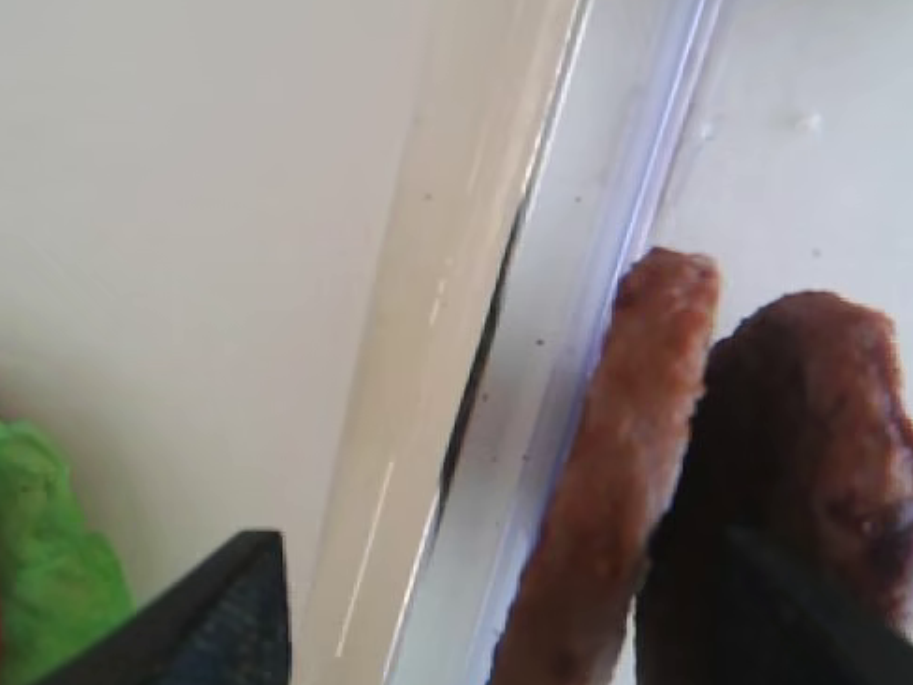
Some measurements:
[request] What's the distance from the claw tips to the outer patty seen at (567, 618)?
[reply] 11 mm
